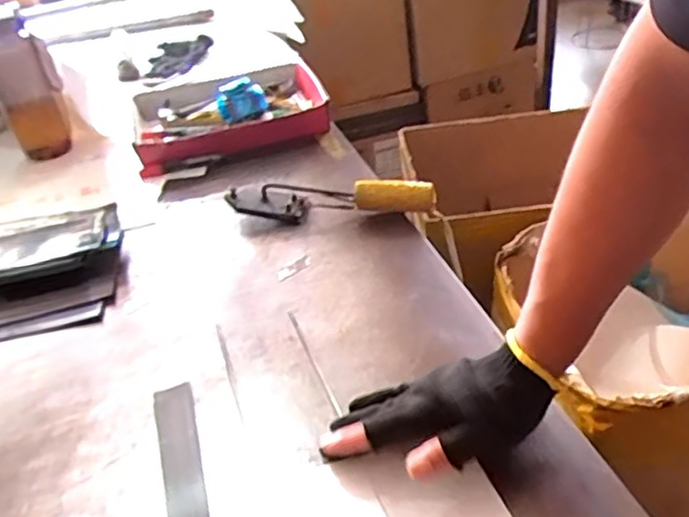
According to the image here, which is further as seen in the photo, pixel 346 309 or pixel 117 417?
pixel 346 309

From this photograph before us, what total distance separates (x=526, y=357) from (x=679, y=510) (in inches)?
23.30

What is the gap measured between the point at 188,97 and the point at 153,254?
1.598 feet

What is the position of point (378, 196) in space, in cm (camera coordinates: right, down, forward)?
(4.3, -8.0, 84.1)

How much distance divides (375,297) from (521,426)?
26.0cm

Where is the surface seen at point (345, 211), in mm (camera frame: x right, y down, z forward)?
(2, -62, 865)

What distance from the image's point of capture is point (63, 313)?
760mm

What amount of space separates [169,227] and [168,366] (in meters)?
0.302

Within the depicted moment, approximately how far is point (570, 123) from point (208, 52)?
2.965 feet

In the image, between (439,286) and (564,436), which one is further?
(439,286)

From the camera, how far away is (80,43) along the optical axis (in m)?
1.874

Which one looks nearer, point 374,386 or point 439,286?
point 374,386

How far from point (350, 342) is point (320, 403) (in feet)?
0.262

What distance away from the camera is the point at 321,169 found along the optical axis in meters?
0.975

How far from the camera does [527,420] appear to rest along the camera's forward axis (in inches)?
19.44

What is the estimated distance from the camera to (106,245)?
0.858m

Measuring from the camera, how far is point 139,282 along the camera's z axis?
0.803 metres

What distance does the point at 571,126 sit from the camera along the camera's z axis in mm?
1614

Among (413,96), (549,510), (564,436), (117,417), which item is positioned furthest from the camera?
(413,96)

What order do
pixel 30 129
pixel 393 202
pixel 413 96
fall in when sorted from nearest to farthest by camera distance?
pixel 393 202 → pixel 30 129 → pixel 413 96

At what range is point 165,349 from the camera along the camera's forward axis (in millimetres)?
686

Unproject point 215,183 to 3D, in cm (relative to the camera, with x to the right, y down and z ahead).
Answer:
(-19.2, -11.2, 99.3)

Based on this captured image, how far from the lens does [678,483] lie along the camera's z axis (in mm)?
895
